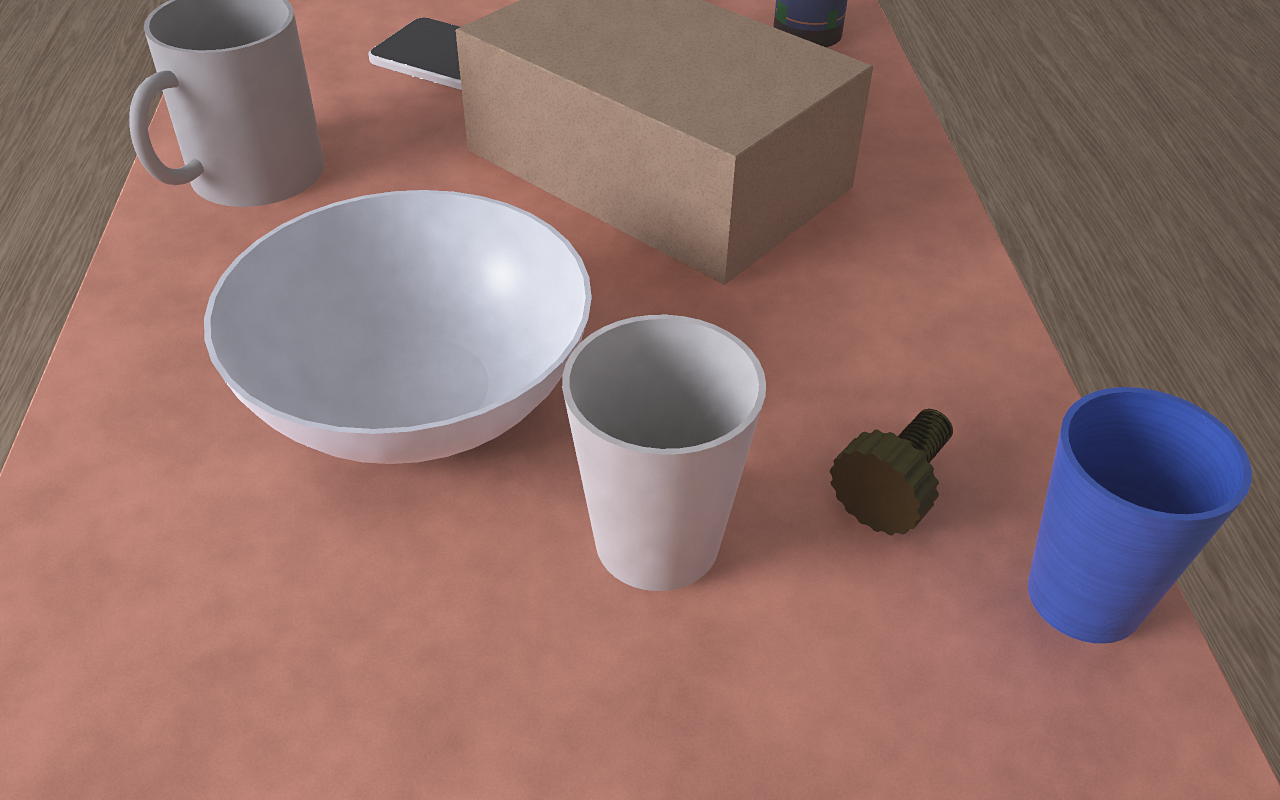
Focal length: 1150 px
[request] Could you check if the bowl at <399, 323> is closer to the camera than 0.3 m?
[reply] nope
[request] Would you say pixel <380, 753> sits under 0.3 m away from the camera?
[reply] nope
[request] I want to know how far the mug at <231, 100> is from the camera. [m] Tell me briefly.
[reply] Roughly 0.679 m from the viewpoint.
[request] What's the z-distance of the bolt at <892, 473> from the camera? [m] Tell me briefly.
[reply] Approximately 0.516 m.
[request] Would you say pixel <918, 374> or the cup at <1118, 540> is farther from the camera? Answer in a sentence.
[reply] Pixel <918, 374> is further away.
